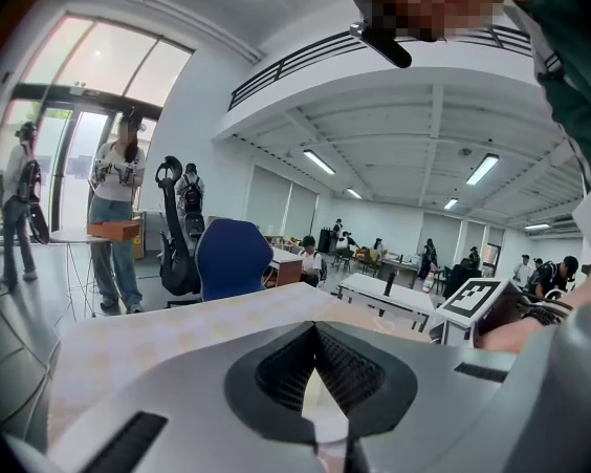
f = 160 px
Point to a white desk, then give the depth in meters.
x=379, y=288, 1.083m
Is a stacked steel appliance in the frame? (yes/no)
no
